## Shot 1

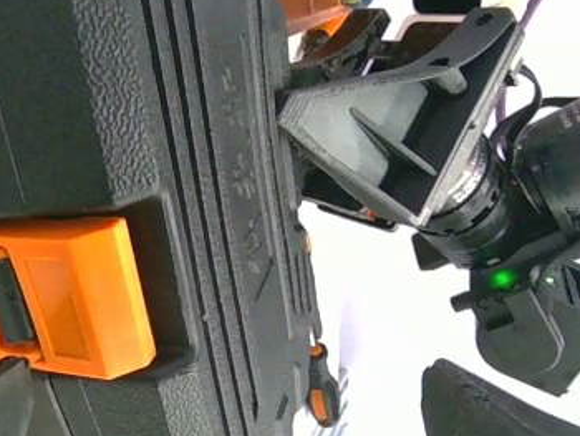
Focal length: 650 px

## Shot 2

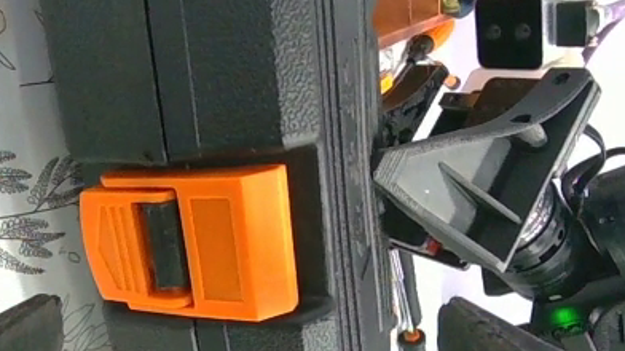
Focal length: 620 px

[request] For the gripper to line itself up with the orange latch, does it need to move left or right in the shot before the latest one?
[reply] left
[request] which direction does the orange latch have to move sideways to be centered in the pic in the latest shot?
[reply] right
